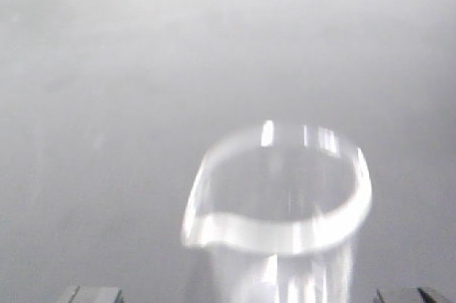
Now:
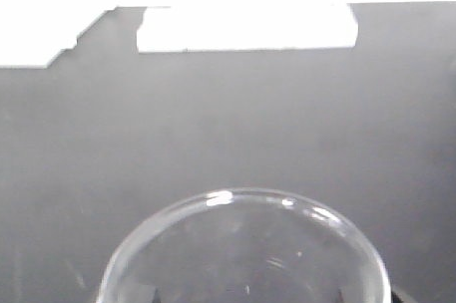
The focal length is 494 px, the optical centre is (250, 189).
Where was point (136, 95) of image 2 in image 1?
out of view
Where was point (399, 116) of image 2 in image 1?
[402, 8]
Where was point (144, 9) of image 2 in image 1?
out of view
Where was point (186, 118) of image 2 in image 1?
[189, 16]
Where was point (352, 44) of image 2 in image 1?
out of view
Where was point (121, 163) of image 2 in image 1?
[128, 54]
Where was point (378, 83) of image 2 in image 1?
out of view
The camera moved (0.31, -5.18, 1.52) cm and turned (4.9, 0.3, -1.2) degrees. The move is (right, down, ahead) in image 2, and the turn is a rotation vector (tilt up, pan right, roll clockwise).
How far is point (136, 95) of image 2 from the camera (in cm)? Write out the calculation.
In image 1: out of view, so can't triangulate
Depth ≈ 46.6 cm
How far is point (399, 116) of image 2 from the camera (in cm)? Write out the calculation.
In image 1: (402, 8)
Lens distortion: small
Corrected for the turn = (402, 8) rotated by (-4.9, -0.3, 1.2) degrees = (398, 58)
Shift in y = 58 - 116 = -58 px
Pixels from centre = 58 - 189 = -131 px
Depth = (focal length * move down - pixels from centre * move ahead) / shift = (494 * (-5.18) - (-131) * 1.52) / (-58) = (-2558.92 - (-199.12)) / (-58) = -2359.8 / (-58) = 40.7 cm
